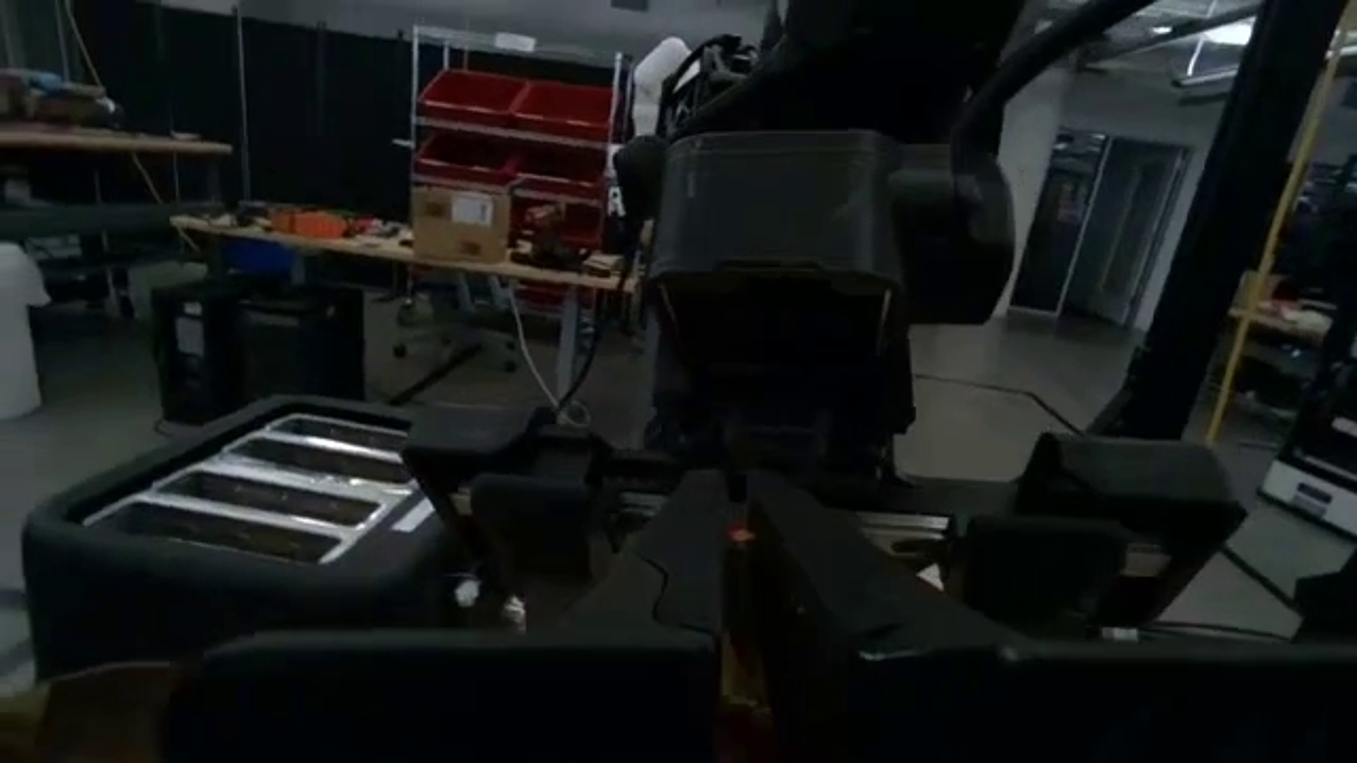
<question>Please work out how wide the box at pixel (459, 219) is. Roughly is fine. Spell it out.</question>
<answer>thirty-seven centimetres</answer>
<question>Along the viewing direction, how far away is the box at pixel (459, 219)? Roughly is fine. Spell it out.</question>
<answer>two hundred seventy-three centimetres</answer>
